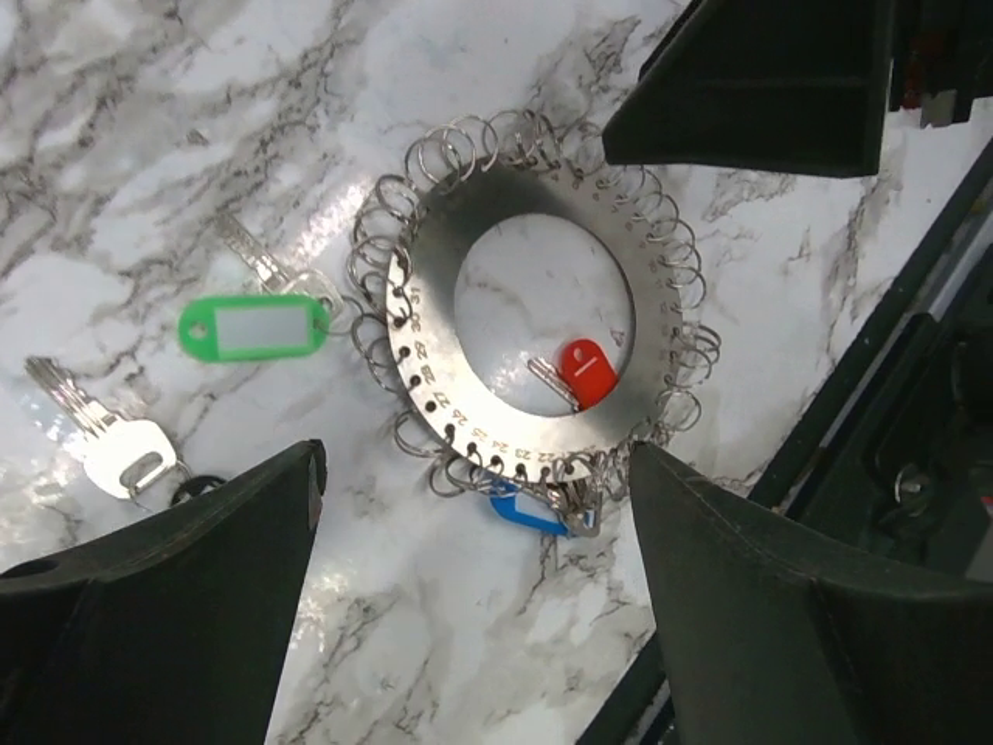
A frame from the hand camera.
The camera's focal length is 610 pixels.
1. in this photo, which way does the stiff silver key @ (129,453) have to slide to end up at the red-tagged key @ (587,373): right or left?
[A] left [B] right
B
2. State whether the red-tagged key @ (587,373) lies to the right or left of the green-tagged key @ (225,326) as seen in the image.
[A] right [B] left
A
3. Suppose the gripper extends 0.1 metres forward. Do the fingertips end up beyond the point level with the green-tagged key @ (225,326)?
[A] No [B] Yes
B
4. Would the gripper's fingertips be short of the red-tagged key @ (587,373) after a 0.2 metres push forward?
[A] No [B] Yes
A
5. Is the gripper's fingertip position short of the stiff silver key @ (129,453) after moving 0.053 metres forward?
[A] Yes [B] No
B
